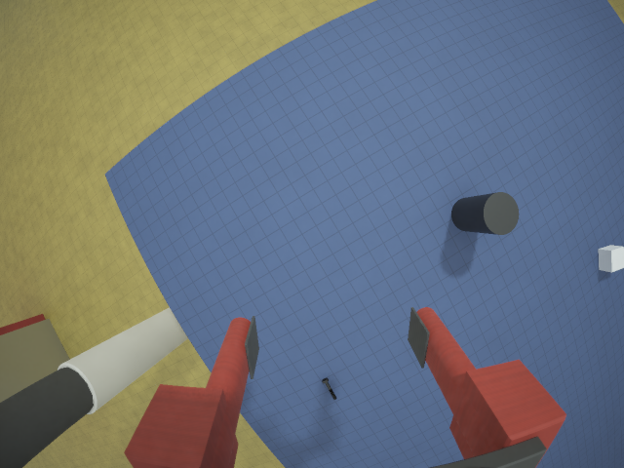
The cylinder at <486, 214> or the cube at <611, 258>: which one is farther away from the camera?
cube
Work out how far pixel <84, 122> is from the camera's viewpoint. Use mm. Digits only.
1115
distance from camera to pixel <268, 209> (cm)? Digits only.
34.0
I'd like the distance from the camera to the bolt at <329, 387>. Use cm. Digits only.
33.8
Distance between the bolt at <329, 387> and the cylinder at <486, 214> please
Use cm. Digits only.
24.8
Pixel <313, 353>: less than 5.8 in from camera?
No.
